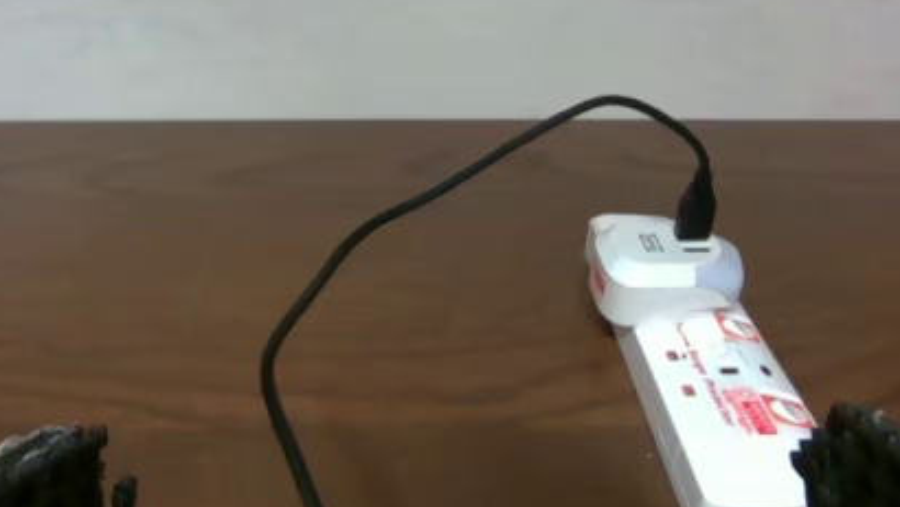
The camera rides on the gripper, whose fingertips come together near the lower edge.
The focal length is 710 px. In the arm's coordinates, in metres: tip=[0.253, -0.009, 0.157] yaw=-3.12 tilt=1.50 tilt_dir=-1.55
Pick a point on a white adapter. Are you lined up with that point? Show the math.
White adapter: at (653, 260)
Where the gripper would land if lowered vertically: below the image
Offset right in the image ~ 0.101 m
Offset up in the image ~ 0.223 m
Image right, in the arm's axes = (cos(yaw), sin(yaw)) = (cos(-3.12), sin(-3.12)) = (-1.000, -0.022)
Image up, in the arm's axes = (-sin(yaw), cos(yaw)) = (0.022, -1.000)
Move = offset right * image right + offset up * image up = 0.101 * (-1.000, -0.022) + 0.223 * (0.022, -1.000) = (-0.096, -0.225) m
Goal = tip + move = (0.253, -0.009) + (-0.096, -0.225) = (0.157, -0.234) m
Distance to move = sqrt((-0.096)**2 + (-0.225)**2) = 0.245 m
Lined up (within 0.02 m)? 0.245 >= 0.02, so no
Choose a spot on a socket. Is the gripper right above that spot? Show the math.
Socket: at (732, 407)
Where the gripper would land if lowered vertically: below the image
Offset right in the image ~ 0.123 m
Offset up in the image ~ 0.160 m
Image right, in the arm's axes = (cos(yaw), sin(yaw)) = (cos(-3.12), sin(-3.12)) = (-1.000, -0.022)
Image up, in the arm's axes = (-sin(yaw), cos(yaw)) = (0.022, -1.000)
Move = offset right * image right + offset up * image up = 0.123 * (-1.000, -0.022) + 0.160 * (0.022, -1.000) = (-0.119, -0.163) m
Goal = tip + move = (0.253, -0.009) + (-0.119, -0.163) = (0.134, -0.172) m
Distance to move = sqrt((-0.119)**2 + (-0.163)**2) = 0.202 m
Lined up (within 0.02 m)? 0.202 >= 0.02, so no
